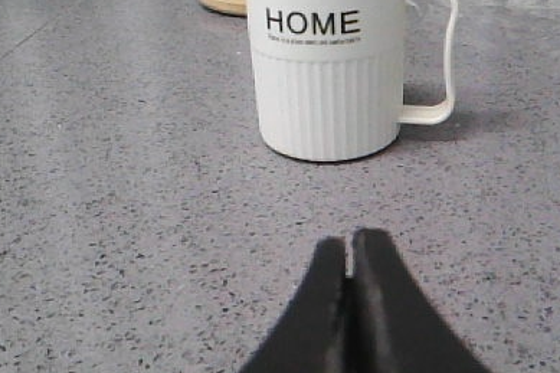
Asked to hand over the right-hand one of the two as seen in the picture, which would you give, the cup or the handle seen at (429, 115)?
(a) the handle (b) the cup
(a) the handle
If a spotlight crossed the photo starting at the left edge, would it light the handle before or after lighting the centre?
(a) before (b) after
(b) after
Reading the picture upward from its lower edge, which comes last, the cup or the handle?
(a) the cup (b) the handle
(a) the cup
